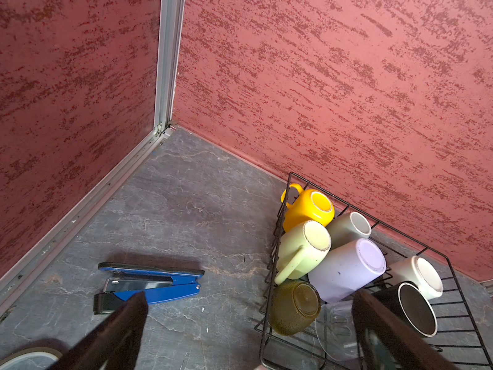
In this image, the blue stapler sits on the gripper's left.
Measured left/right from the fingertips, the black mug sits 10.8 in right.
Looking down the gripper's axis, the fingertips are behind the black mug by 7.0 in.
